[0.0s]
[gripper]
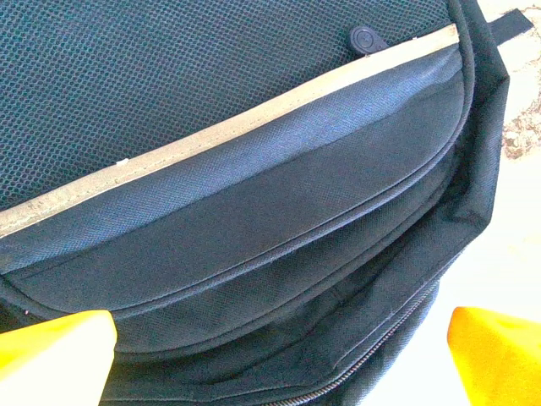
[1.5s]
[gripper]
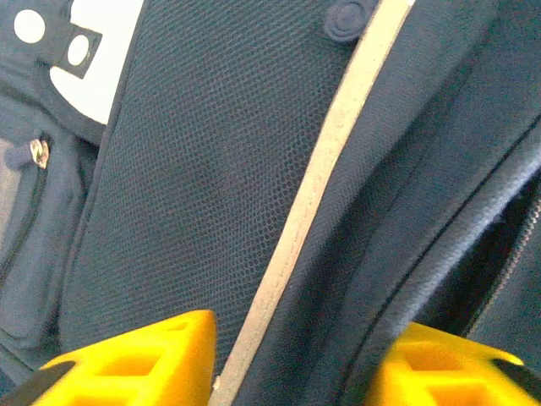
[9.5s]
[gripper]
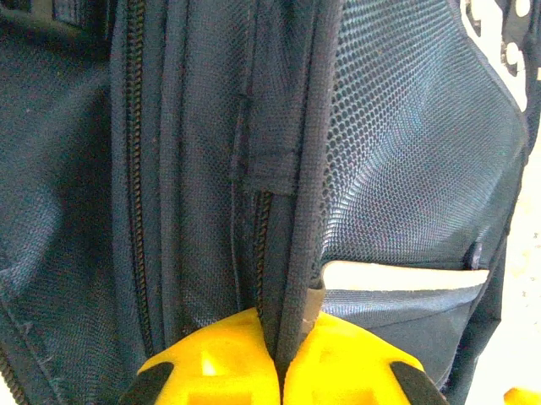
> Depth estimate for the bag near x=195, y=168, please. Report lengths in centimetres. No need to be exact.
9 centimeters
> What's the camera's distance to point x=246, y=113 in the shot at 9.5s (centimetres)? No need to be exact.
8 centimeters
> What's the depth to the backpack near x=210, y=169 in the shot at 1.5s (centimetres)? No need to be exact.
12 centimeters
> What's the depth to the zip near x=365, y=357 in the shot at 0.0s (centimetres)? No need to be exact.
14 centimeters
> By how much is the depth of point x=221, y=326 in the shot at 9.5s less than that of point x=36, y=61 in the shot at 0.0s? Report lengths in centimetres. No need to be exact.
5 centimeters
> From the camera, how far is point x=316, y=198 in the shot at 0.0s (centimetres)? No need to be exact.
14 centimeters
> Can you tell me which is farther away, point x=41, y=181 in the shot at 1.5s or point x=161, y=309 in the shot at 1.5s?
point x=41, y=181 in the shot at 1.5s
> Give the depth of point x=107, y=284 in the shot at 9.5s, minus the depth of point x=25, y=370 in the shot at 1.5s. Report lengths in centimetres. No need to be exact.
-6 centimeters
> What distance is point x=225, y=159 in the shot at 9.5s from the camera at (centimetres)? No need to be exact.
9 centimeters
